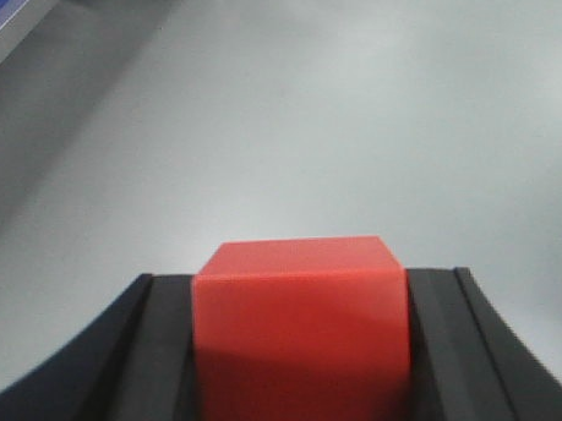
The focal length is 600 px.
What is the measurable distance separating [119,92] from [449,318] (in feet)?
5.114

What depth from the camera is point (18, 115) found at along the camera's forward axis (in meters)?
1.518

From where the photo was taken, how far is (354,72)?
1.567 m

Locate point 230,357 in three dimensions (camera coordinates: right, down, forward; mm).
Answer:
(-8, 24, 101)

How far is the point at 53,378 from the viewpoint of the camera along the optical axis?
0.084 m

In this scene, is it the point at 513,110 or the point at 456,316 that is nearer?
the point at 456,316

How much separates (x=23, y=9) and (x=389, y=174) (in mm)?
839

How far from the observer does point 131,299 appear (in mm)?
108

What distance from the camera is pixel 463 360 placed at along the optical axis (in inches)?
3.43

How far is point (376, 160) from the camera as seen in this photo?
1.405 m

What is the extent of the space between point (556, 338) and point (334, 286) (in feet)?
3.943

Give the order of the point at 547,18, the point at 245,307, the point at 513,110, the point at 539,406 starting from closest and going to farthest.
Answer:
the point at 539,406, the point at 245,307, the point at 513,110, the point at 547,18

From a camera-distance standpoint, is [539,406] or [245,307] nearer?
[539,406]

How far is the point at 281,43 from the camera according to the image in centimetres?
164.2

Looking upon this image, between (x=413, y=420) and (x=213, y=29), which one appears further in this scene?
(x=213, y=29)

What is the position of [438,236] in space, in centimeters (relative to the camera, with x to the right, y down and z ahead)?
(33.7, 5.6, 128.9)

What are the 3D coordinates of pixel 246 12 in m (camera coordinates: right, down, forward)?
(-0.100, -0.573, 1.719)

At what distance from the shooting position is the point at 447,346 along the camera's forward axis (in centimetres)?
9.0

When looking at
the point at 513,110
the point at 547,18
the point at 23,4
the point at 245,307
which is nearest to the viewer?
the point at 245,307

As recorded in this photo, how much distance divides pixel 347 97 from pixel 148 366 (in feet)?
4.836

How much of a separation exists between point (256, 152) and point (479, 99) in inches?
22.95

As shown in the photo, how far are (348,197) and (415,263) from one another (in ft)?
0.694

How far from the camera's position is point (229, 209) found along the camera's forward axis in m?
1.341
